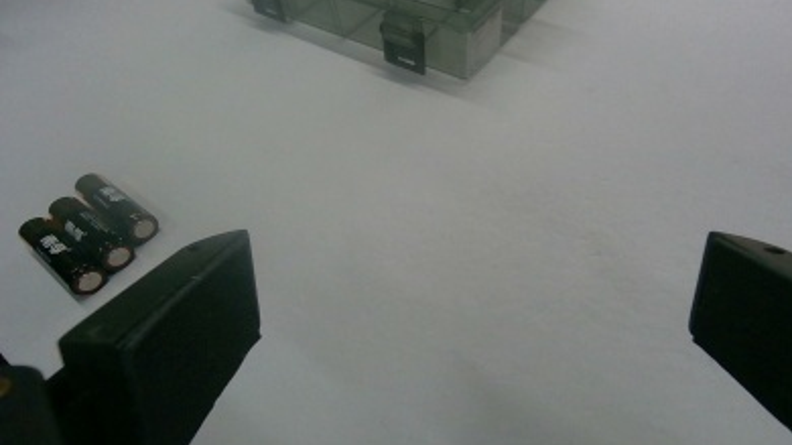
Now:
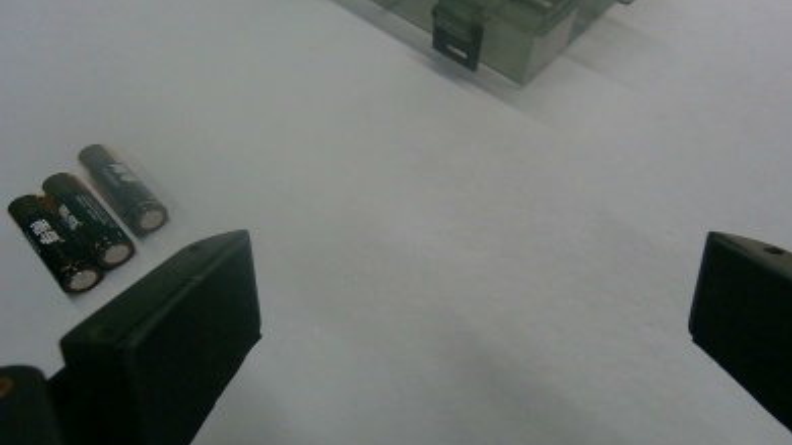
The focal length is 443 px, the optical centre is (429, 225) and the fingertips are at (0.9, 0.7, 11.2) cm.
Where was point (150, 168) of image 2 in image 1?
[139, 189]
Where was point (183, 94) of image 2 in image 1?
[165, 126]
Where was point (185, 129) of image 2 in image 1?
[169, 154]
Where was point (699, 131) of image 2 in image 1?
[624, 98]
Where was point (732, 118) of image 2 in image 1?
[650, 86]
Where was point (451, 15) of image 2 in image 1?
[396, 28]
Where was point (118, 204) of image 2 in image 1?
[110, 220]
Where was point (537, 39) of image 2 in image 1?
[470, 35]
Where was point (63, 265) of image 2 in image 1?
[72, 267]
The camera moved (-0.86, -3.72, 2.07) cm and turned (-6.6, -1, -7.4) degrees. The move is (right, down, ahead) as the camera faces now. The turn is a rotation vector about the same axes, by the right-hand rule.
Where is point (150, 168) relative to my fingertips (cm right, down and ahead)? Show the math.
In image 1: (139, 189)
Lens distortion: small
With the camera's turn undone = (139, 189) rotated by (6.6, 1, 7.4) degrees = (154, 101)
Shift in y = 101 - 168 = -67 px
Pixels from centre = 101 - 225 = -124 px
Depth = (focal length * move down - pixels from centre * move ahead) / shift = (443 * (-3.72) - (-124) * 2.07) / (-67) = (-1647.96 - (-256.68)) / (-67) = -1391.28 / (-67) = 20.8 cm
Right of the camera ≈ -13.3 cm
Down from the camera ≈ -2.7 cm
From the fingertips = (right, down, depth) - fingertips = (-13.3, -2.7, 20.8) - (0.9, 0.7, 11.2) = (-14.2, -3.4, 9.6) cm
Between the fingers? no
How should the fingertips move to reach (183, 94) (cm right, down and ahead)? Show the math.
In image 1: (165, 126)
Lens distortion: small
With the camera's turn undone = (165, 126) rotated by (6.6, 1, 7.4) degrees = (184, 38)
Shift in y = 38 - 94 = -56 px
Pixels from centre = 38 - 225 = -187 px
Depth = (focal length * move down - pixels from centre * move ahead) / shift = (443 * (-3.72) - (-187) * 2.07) / (-56) = (-1647.96 - (-387.09)) / (-56) = -1260.87 / (-56) = 22.5 cm
Right of the camera = (x - centre x) * depth / focal length = (183 - 429) * 22.5 / 443 = -12.5 cm
Down from the camera = (y - centre y) * depth / focal length = (94 - 225) * 22.5 / 443 = -6.7 cm
From the fingertips = (right, down, depth) - fingertips = (-12.5, -6.7, 22.5) - (0.9, 0.7, 11.2) = (-13.4, -7.4, 11.3) cm
Between the fingers? no
